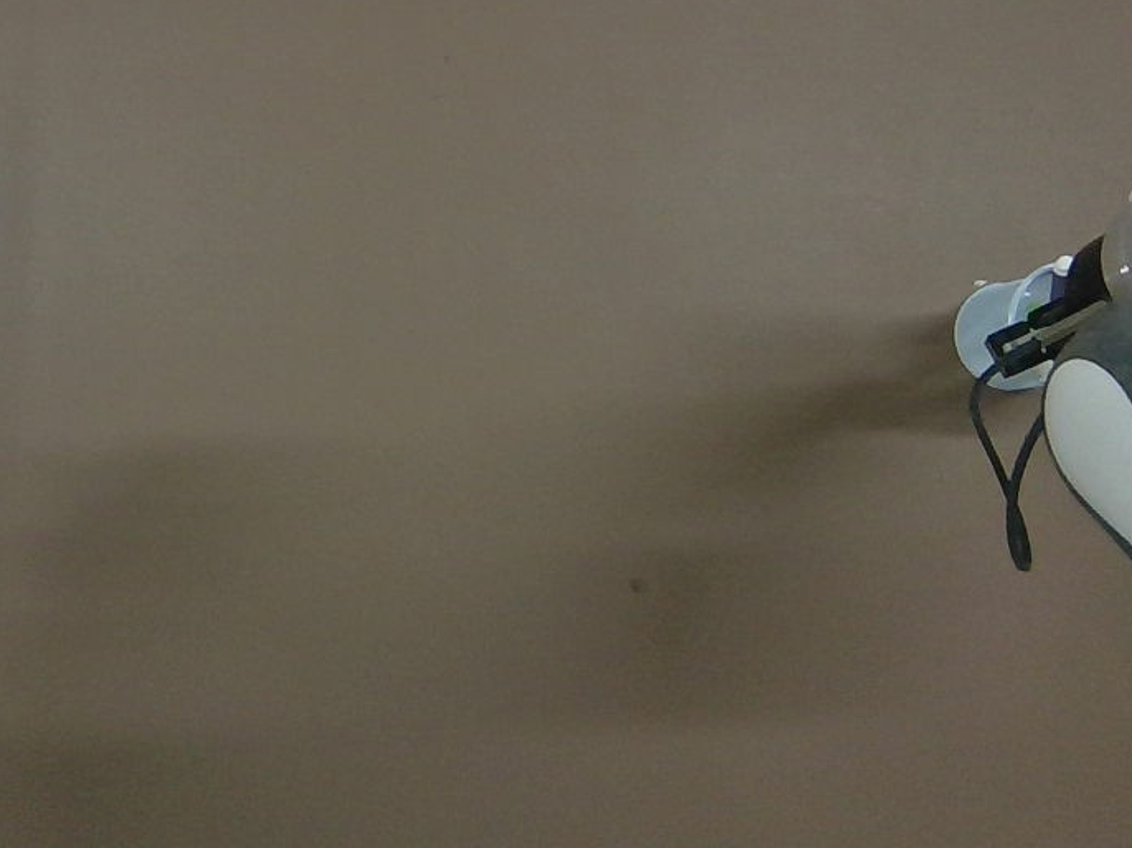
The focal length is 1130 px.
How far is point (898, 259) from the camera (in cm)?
89.0
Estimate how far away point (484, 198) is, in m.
0.889
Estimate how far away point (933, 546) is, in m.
0.855
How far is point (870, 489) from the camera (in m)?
0.860
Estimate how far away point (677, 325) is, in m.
0.883
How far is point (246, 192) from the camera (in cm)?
89.0
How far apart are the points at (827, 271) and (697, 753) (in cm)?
37.7
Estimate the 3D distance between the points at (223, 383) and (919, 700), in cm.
57.3
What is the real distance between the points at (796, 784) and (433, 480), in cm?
34.6
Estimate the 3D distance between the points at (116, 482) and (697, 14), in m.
0.590
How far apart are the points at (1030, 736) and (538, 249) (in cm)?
51.3
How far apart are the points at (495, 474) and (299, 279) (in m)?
0.213
